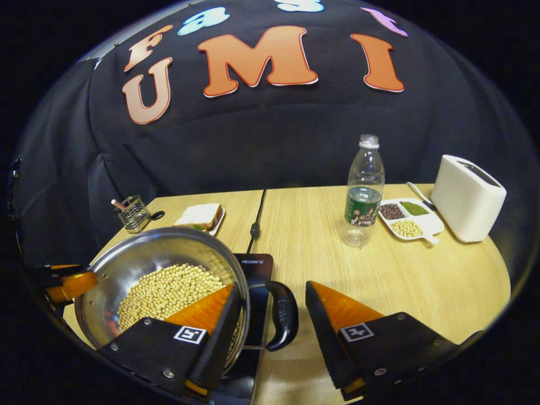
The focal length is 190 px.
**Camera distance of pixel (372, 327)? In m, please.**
Looks like 0.059 m.

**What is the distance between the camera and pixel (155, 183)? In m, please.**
Roughly 0.645 m.

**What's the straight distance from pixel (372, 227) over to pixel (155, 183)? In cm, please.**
Around 76.9 cm, point to point.

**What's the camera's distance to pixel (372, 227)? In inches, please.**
About 11.1 in from the camera.

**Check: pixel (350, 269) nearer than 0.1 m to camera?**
No.

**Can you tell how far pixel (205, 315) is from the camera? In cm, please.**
The depth is 8.7 cm.

